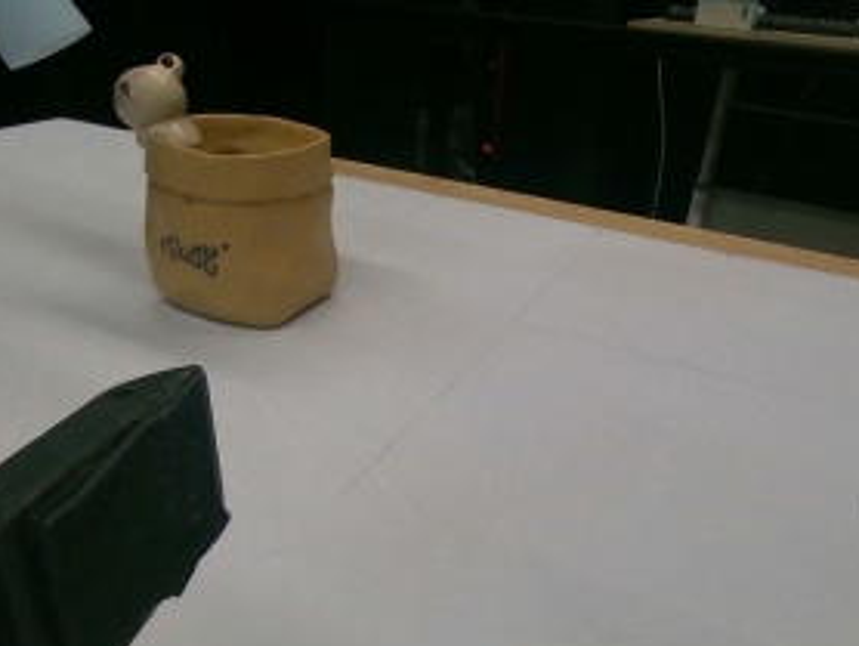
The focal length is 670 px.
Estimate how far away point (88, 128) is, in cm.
58.0
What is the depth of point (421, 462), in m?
0.23
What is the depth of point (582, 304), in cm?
33.7
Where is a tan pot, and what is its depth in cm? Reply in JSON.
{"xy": [239, 193], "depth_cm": 26.5}
